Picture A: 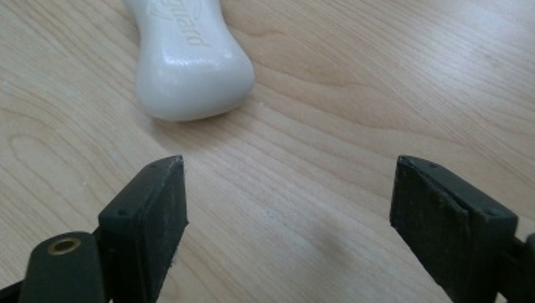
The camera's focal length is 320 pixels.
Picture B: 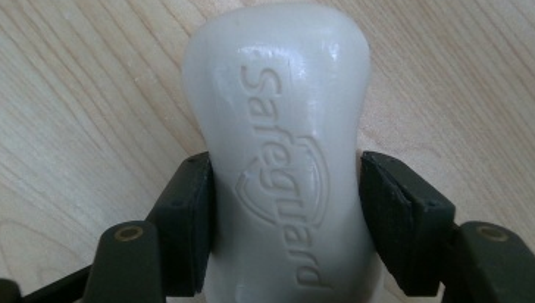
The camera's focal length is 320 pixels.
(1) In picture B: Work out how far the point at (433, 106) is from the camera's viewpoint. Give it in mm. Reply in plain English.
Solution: 106 millimeters.
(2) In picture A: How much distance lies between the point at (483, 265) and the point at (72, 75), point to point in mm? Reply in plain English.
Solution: Somewhere around 179 millimeters.
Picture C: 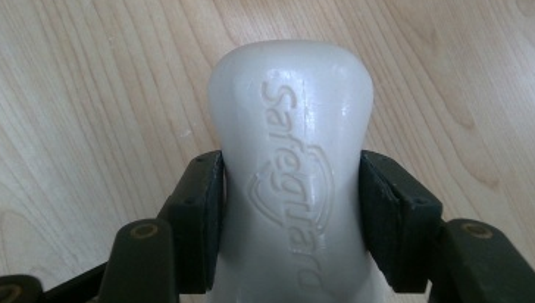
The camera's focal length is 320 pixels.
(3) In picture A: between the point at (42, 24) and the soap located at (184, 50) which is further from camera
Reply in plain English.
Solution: The more distant is the point at (42, 24).
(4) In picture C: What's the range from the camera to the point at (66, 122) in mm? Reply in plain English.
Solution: Estimated at 147 millimeters.
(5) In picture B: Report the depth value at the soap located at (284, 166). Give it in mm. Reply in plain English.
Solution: 69 millimeters, roughly.
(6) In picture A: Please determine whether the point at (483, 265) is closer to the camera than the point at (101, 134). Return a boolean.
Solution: true
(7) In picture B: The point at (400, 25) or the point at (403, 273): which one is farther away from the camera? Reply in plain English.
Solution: The more distant is the point at (400, 25).
